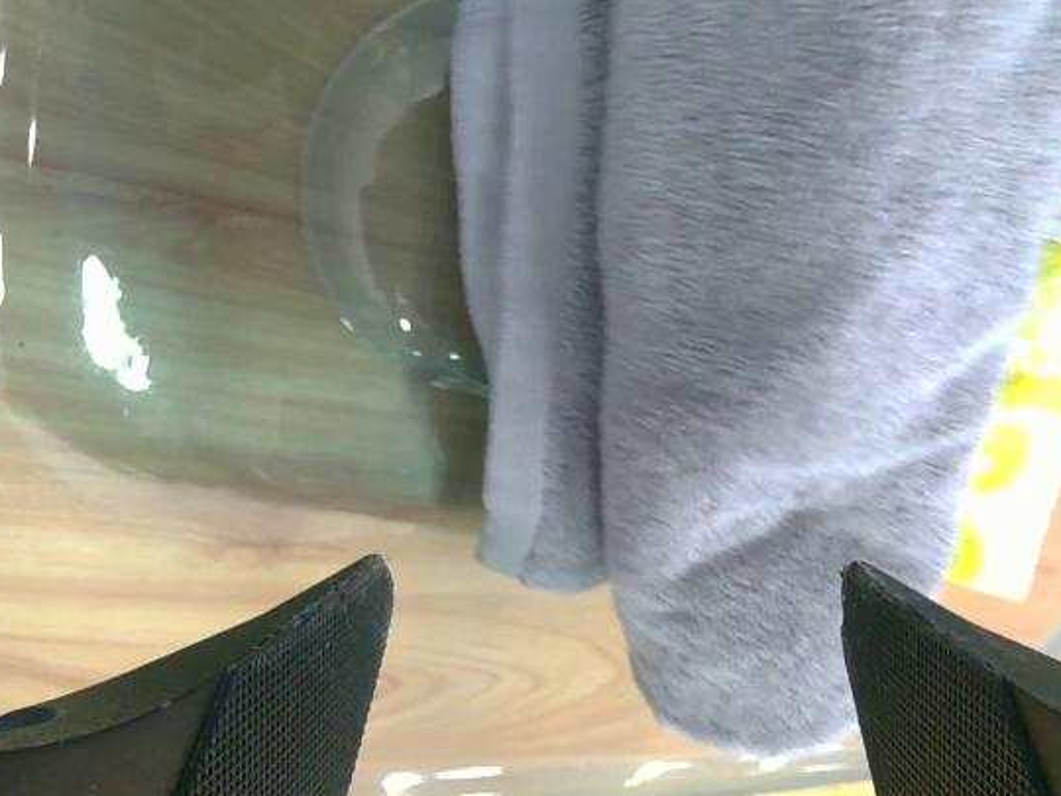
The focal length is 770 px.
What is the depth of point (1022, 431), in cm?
24.1
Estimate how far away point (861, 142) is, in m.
0.13
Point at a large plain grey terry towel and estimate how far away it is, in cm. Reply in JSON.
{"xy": [832, 175], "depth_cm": 13.4}
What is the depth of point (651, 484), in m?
0.17
